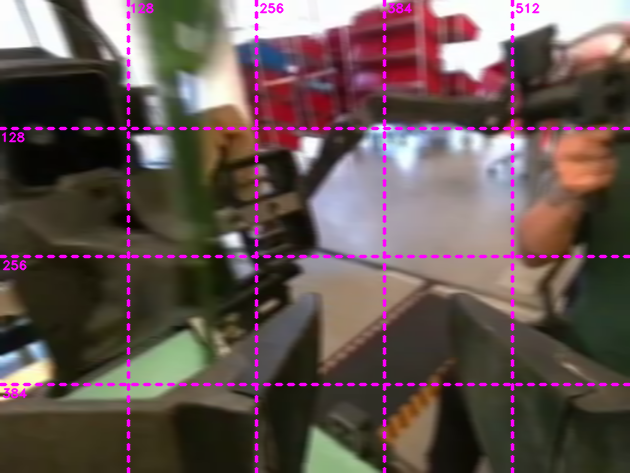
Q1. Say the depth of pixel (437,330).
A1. 1981 millimetres or so.

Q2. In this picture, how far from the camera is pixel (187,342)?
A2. Roughly 774 millimetres from the viewpoint.

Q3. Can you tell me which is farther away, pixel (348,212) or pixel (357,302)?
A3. Pixel (348,212), by depth.

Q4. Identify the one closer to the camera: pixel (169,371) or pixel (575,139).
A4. Pixel (575,139) is in front.

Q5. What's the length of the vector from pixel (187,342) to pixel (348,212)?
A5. About 3119 millimetres apart.

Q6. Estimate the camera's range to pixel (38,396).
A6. Maybe 682 millimetres.

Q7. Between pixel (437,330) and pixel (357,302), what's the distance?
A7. Roughly 573 millimetres.

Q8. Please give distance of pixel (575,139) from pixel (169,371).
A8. Best guess: 656 millimetres.

